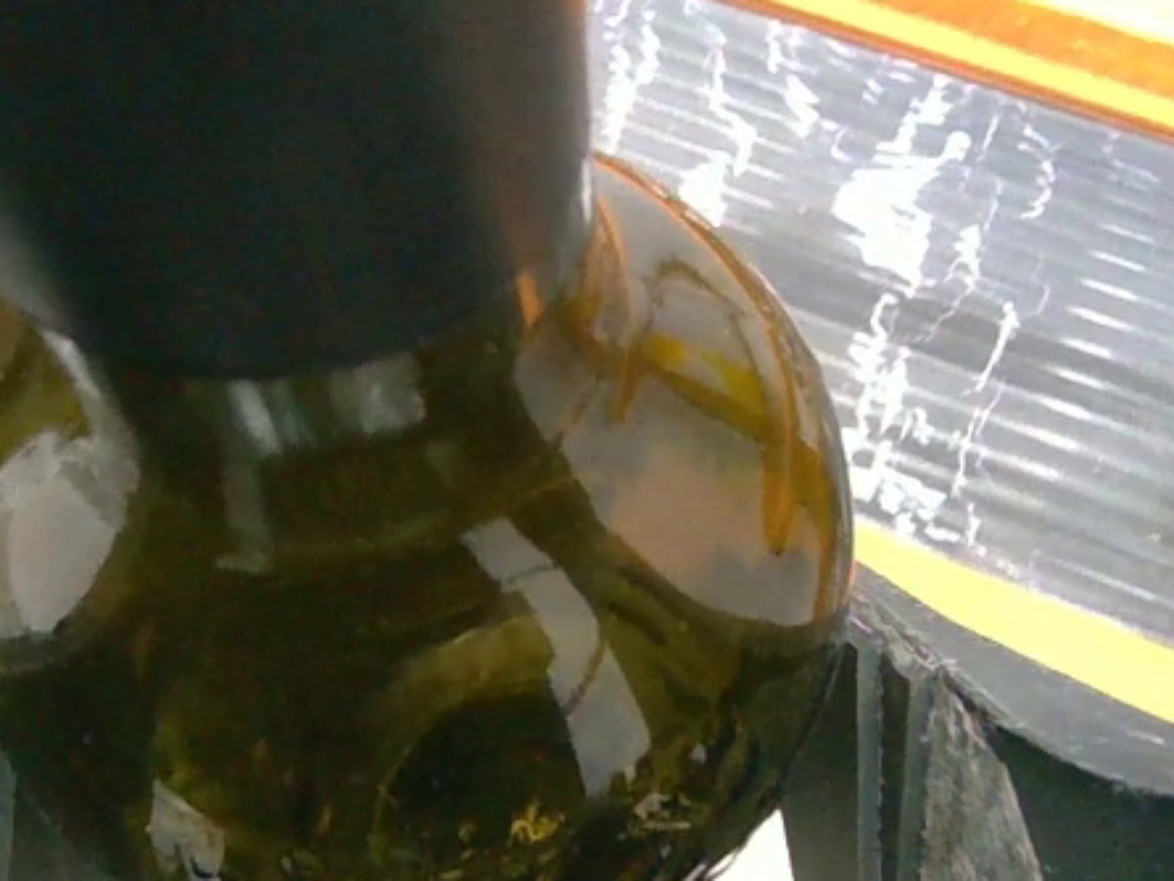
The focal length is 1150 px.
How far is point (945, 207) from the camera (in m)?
0.329
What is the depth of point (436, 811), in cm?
8.1
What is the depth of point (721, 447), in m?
0.089
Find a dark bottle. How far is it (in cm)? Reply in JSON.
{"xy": [402, 607], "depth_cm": 7.9}
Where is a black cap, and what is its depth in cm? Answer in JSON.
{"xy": [183, 3], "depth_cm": 4.8}
